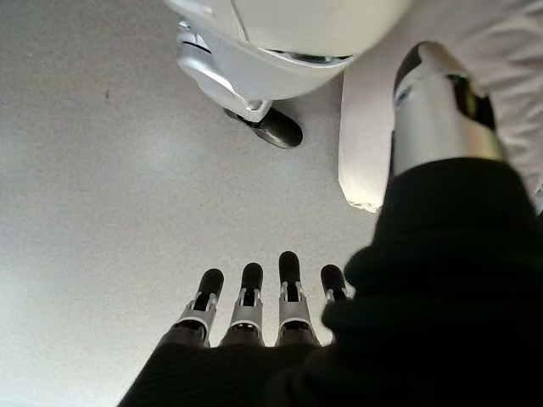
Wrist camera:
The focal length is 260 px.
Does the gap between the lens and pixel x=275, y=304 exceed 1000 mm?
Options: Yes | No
No

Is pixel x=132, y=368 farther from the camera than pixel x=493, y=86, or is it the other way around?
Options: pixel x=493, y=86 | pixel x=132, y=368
pixel x=132, y=368

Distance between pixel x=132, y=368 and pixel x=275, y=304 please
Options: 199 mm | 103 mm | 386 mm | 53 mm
386 mm

